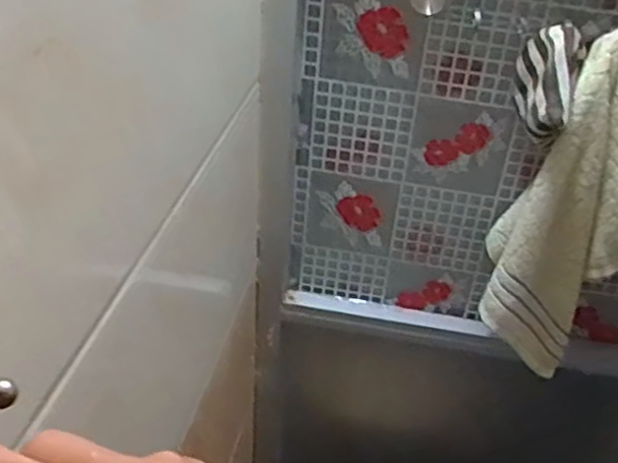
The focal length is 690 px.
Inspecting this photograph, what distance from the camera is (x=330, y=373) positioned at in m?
1.26

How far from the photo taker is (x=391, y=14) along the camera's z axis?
0.88 m

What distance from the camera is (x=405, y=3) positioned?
2.802ft

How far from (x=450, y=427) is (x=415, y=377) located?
0.548 feet

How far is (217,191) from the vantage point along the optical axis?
103.0cm

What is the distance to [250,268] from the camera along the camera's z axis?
110.8 cm

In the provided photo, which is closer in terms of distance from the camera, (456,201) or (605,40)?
(605,40)

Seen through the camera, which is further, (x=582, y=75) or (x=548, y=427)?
(x=548, y=427)

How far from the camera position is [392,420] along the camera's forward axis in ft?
4.30

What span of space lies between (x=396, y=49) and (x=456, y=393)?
620mm

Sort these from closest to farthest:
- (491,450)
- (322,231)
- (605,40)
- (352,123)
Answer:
(605,40) < (352,123) < (322,231) < (491,450)

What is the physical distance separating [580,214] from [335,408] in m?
0.67

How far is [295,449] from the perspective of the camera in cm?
140.6

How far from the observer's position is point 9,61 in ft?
1.18

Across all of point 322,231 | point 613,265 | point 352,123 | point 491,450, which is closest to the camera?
point 613,265

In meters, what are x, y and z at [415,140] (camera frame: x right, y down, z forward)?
(0.152, -0.129, 0.978)

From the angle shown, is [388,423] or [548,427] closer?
[548,427]

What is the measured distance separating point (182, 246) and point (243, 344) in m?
0.22

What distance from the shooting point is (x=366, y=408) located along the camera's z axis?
1302 mm

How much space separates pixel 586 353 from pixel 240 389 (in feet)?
1.88

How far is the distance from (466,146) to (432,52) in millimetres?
137

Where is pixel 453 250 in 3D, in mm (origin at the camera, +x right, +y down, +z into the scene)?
(224, 30, 1058)

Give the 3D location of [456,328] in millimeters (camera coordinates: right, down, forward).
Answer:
(234, 154, 1078)
